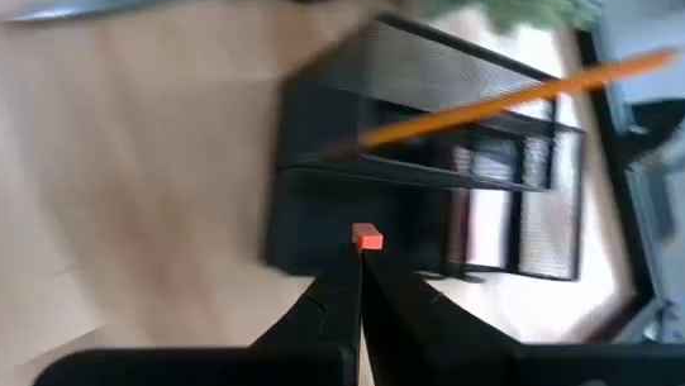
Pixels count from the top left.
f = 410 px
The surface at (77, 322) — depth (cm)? I'd estimate 17.5 cm.
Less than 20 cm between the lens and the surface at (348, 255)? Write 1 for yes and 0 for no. 1
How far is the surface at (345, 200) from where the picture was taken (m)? About 0.240 m.
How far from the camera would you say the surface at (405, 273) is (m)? 0.085 m from the camera.
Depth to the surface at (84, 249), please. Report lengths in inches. That's 6.9 in.
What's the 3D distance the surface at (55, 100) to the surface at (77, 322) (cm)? 9.6 cm or so.
